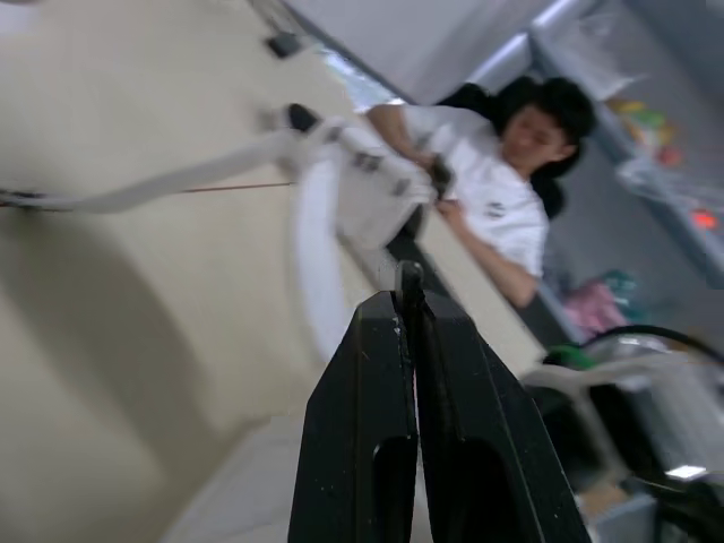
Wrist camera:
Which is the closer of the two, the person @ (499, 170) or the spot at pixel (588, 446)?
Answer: The spot at pixel (588, 446).
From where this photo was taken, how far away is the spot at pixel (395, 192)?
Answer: 0.337 metres.
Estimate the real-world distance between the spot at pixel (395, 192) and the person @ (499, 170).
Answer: 0.934 metres.
